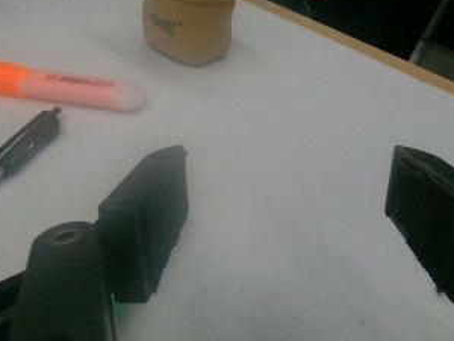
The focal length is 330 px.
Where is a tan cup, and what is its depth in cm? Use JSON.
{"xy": [189, 3], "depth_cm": 25.8}
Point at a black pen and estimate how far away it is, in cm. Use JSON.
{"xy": [6, 161], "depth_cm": 17.6}
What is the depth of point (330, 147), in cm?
25.2
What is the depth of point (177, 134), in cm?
23.1
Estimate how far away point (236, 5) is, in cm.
45.5
